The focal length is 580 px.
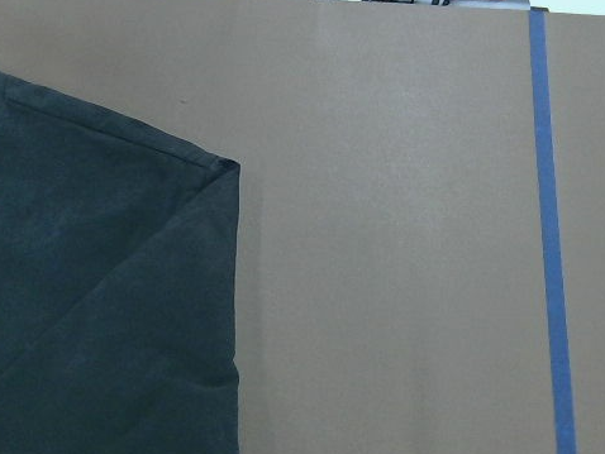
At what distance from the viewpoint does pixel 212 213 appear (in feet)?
1.05

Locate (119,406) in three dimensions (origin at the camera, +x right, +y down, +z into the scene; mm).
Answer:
(-91, 90, 297)

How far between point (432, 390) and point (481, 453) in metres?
0.04

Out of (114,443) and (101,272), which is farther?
(101,272)

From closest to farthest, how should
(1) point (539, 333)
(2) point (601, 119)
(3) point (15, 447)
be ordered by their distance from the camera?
(3) point (15, 447), (1) point (539, 333), (2) point (601, 119)

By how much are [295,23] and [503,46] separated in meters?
0.13

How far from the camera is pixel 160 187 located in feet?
1.09

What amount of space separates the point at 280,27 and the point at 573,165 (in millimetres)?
197

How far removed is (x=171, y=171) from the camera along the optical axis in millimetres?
333

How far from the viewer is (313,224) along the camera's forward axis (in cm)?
33.0

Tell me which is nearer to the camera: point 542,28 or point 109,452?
point 109,452

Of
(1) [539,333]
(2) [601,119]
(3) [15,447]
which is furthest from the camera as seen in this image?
(2) [601,119]

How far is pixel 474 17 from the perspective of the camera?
14.56 inches

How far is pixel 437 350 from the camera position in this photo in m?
0.31

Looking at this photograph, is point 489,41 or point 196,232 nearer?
point 196,232

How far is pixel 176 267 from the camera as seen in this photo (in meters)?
0.32

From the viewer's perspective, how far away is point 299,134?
345 mm

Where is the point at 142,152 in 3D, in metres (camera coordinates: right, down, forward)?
(-0.092, -0.043, 0.337)

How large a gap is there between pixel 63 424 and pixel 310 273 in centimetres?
14.5

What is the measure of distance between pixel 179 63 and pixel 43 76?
0.08 meters

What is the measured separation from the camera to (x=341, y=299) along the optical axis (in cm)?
31.8

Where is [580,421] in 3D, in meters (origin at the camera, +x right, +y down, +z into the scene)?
(0.142, 0.099, 0.300)

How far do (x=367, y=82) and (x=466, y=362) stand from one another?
0.565 ft
